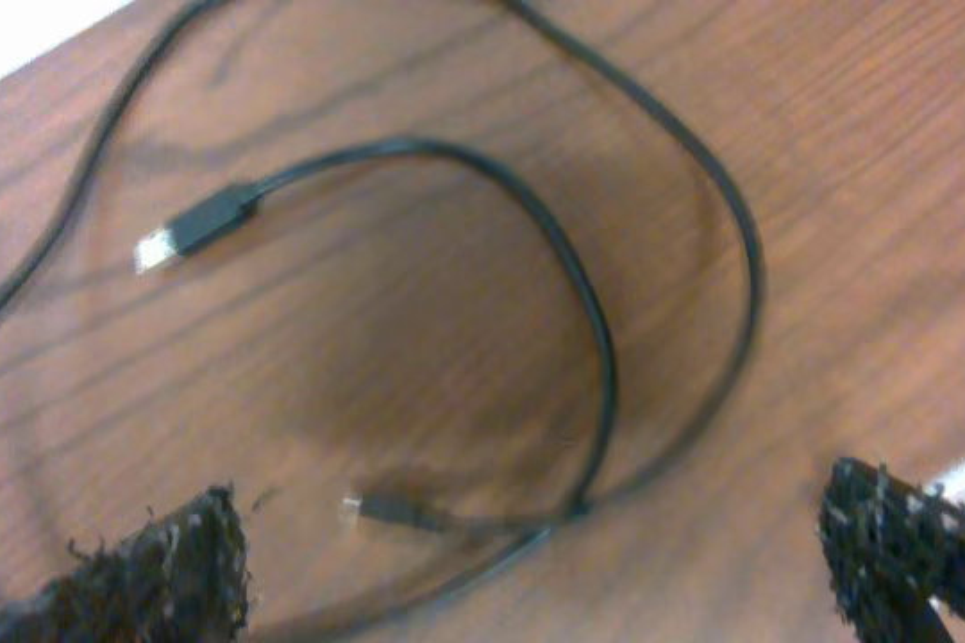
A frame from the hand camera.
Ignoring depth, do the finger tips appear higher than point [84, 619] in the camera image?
Yes.
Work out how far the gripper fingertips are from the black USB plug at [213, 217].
Around 6.6 in to the black USB plug at [213, 217].
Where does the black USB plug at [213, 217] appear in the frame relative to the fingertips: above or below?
In the frame, the black USB plug at [213, 217] is above the fingertips.
